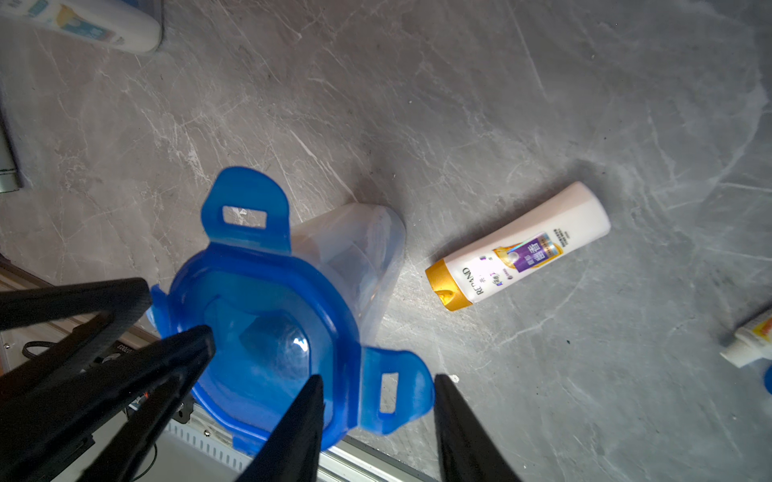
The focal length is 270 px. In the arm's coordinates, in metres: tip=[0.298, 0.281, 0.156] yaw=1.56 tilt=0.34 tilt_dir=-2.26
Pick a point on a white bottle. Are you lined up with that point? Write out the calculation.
White bottle: at (569, 221)
Going straight down, the gripper lands at: (379, 388)
Offset right in the picture: about 0.092 m
Offset up in the picture: about 0.039 m
Picture right, in the arm's axes = (cos(yaw), sin(yaw)) = (cos(1.56), sin(1.56)) = (0.011, 1.000)
Picture up, in the arm's axes = (-sin(yaw), cos(yaw)) = (-1.000, 0.011)
Move = offset right * picture right + offset up * picture up = 0.092 * (0.011, 1.000) + 0.039 * (-1.000, 0.011) = (-0.038, 0.092) m
Target = tip + move = (0.298, 0.281) + (-0.038, 0.092) = (0.260, 0.373) m
Distance to move = sqrt((-0.038)^2 + 0.092^2) = 0.100 m
Lined up (within 0.02 m)? 0.100 >= 0.02, so no
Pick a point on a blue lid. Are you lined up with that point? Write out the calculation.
Blue lid: at (277, 315)
Going straight down, the gripper lands at: (379, 388)
Offset right in the picture: about -0.036 m
Offset up in the picture: about 0.024 m
Picture right, in the arm's axes = (cos(yaw), sin(yaw)) = (cos(1.56), sin(1.56)) = (0.011, 1.000)
Picture up, in the arm's axes = (-sin(yaw), cos(yaw)) = (-1.000, 0.011)
Move = offset right * picture right + offset up * picture up = -0.036 * (0.011, 1.000) + 0.024 * (-1.000, 0.011) = (-0.024, -0.036) m
Target = tip + move = (0.298, 0.281) + (-0.024, -0.036) = (0.274, 0.245) m
Distance to move = sqrt((-0.024)^2 + (-0.036)^2) = 0.043 m
Lined up (within 0.02 m)? 0.043 >= 0.02, so no
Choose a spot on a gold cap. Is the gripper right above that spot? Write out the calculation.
Gold cap: at (446, 288)
Going straight down, the gripper lands at: (379, 388)
Offset right in the picture: about 0.019 m
Offset up in the picture: about -0.015 m (measured parallel to the ground, though from here the point appears above the landing spot)
Picture right, in the arm's axes = (cos(yaw), sin(yaw)) = (cos(1.56), sin(1.56)) = (0.011, 1.000)
Picture up, in the arm's axes = (-sin(yaw), cos(yaw)) = (-1.000, 0.011)
Move = offset right * picture right + offset up * picture up = 0.019 * (0.011, 1.000) + (-0.015) * (-1.000, 0.011) = (0.015, 0.019) m
Target = tip + move = (0.298, 0.281) + (0.015, 0.019) = (0.313, 0.300) m
Distance to move = sqrt(0.015^2 + 0.019^2) = 0.024 m
Lined up (within 0.02 m)? 0.024 >= 0.02, so no
